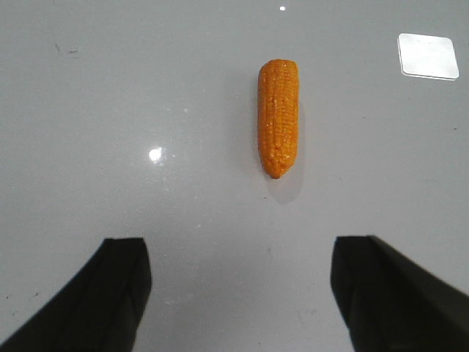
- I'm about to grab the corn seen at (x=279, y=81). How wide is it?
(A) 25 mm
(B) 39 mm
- B
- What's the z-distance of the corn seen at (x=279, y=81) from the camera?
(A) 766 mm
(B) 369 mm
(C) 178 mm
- B
